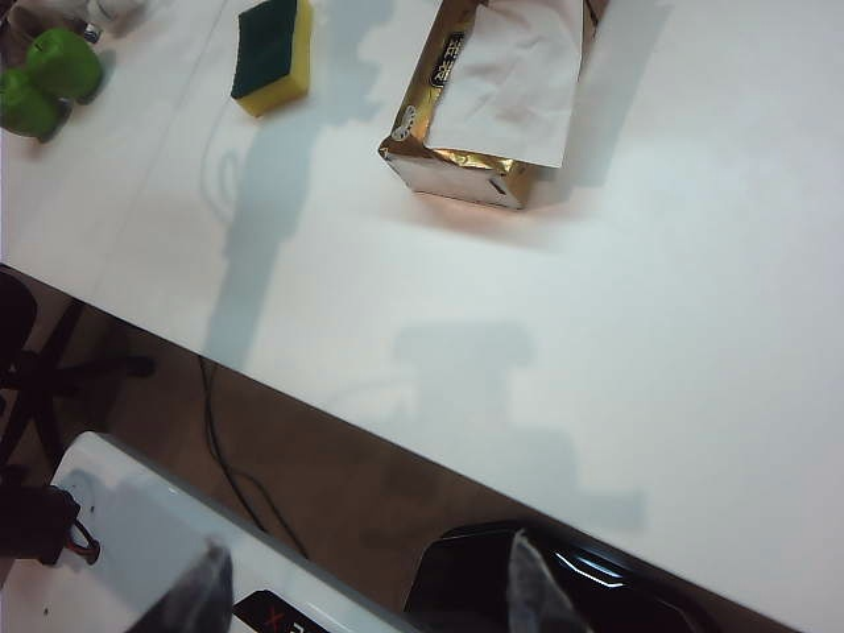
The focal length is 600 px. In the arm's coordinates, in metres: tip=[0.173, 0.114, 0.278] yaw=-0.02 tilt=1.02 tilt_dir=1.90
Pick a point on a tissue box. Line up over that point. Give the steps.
Tissue box: at (472, 177)
Spot straight below the gripper: (662, 557)
Offset right in the image ≈ -0.081 m
Offset up in the image ≈ 0.222 m
Image right, in the arm's axes = (cos(yaw), sin(yaw)) = (cos(-0.02), sin(-0.02)) = (1.000, -0.020)
Image up, in the arm's axes = (-sin(yaw), cos(yaw)) = (0.020, 1.000)
Move = offset right × image right + offset up × image up = -0.081 × (1.000, -0.020) + 0.222 × (0.020, 1.000) = (-0.077, 0.224) m
New position = tip + move = (0.173, 0.114) + (-0.077, 0.224) = (0.096, 0.338) m
Length of the move = √((-0.077)² + 0.224²) = 0.237 m
Lined up before moving (within 0.02 m)? 0.237 ≥ 0.02, so no
